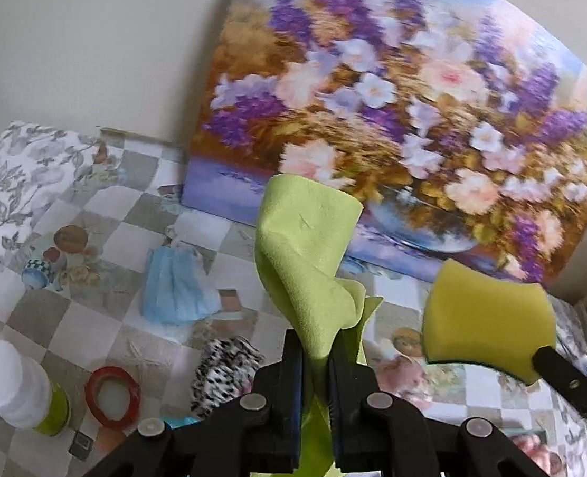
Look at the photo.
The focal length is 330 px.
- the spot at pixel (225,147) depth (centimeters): 37.4
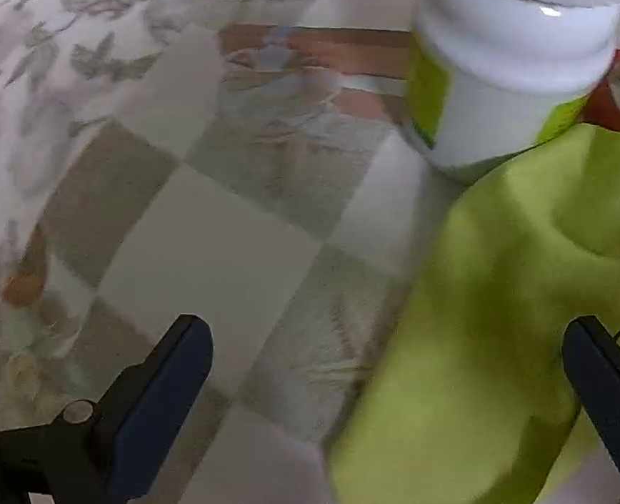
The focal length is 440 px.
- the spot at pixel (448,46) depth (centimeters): 9.3
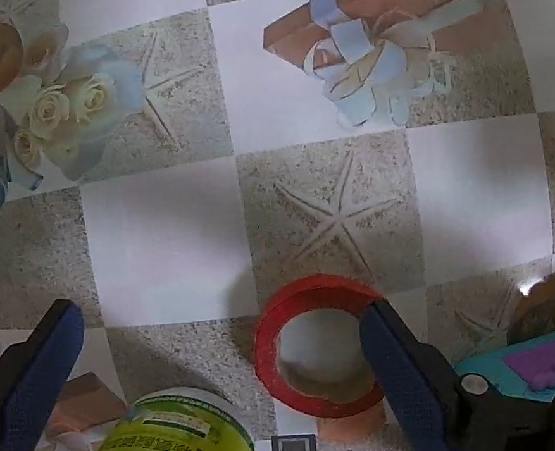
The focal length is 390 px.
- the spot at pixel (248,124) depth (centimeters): 14.2
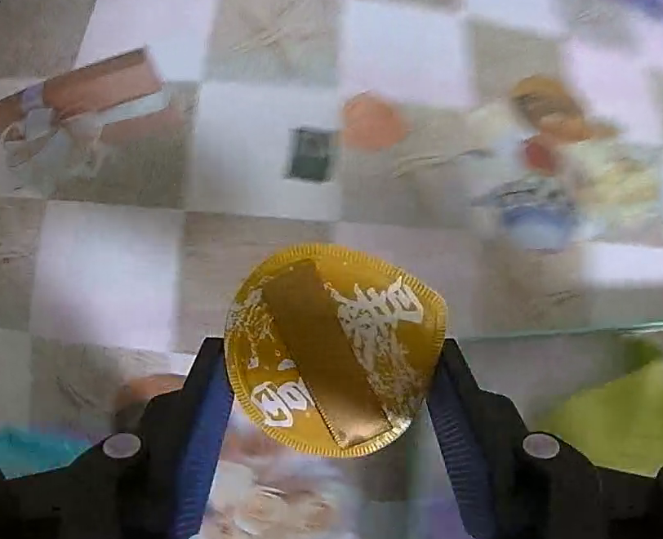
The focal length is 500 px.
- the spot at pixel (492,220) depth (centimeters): 24.4
